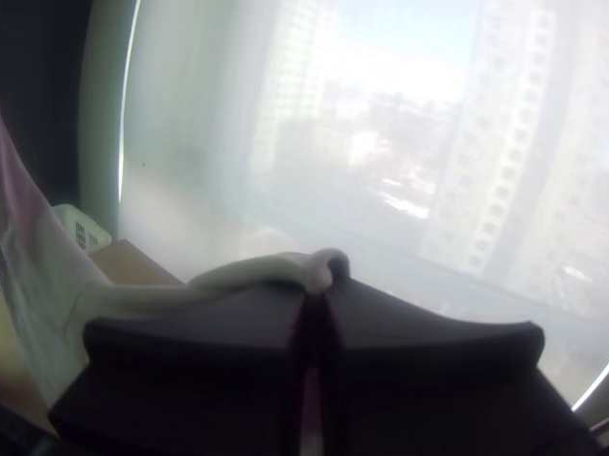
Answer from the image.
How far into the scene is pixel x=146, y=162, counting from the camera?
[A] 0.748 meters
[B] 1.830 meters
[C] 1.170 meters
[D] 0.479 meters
[C]
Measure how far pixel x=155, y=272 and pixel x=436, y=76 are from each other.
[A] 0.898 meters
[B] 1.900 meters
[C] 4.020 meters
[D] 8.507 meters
[A]
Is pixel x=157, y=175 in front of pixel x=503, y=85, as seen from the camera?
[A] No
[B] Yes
[A]
